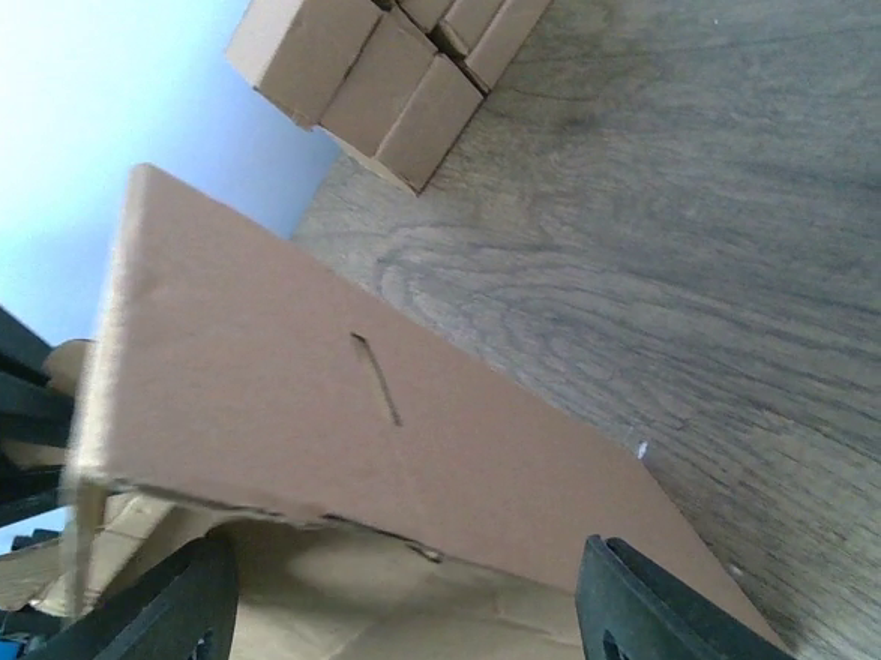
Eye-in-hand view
**Question:** how far left or right do the fingers have to go to be in line with the box near <389, 71>
I need it in cm.
**Answer:** Close to 1.3 cm to the left.

**Question:** In the camera's picture, would you move the gripper up or down to point at the box near <389, 71>?
**Answer:** Up, in its own frame.

**Question:** How far is the box near <389, 71> from where the picture was taken (cm)?
**Answer:** The depth is 43.5 cm.

